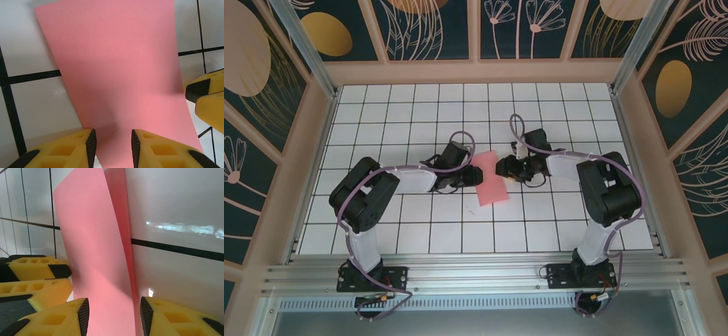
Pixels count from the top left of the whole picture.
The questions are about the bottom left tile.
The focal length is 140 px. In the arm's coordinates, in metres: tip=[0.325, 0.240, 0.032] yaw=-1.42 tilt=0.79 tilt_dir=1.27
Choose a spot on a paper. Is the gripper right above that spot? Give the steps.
Paper: pixel (91, 238)
Spot straight below the gripper: (131, 295)
Error right in the image ≈ -0.041 m
Error up in the image ≈ 0.044 m
Image right, in the arm's axes = (cos(yaw), sin(yaw)) = (cos(-1.42), sin(-1.42)) = (0.150, -0.989)
Image up, in the arm's axes = (-sin(yaw), cos(yaw)) = (0.989, 0.150)
Move = error right * image right + error up * image up = -0.041 * (0.150, -0.989) + 0.044 * (0.989, 0.150) = (0.037, 0.047) m
Goal = tip + move = (0.325, 0.240) + (0.037, 0.047) = (0.362, 0.287) m
Length of the move = sqrt(0.037^2 + 0.047^2) = 0.060 m
Lined up (within 0.02 m)? 0.060 >= 0.02, so no
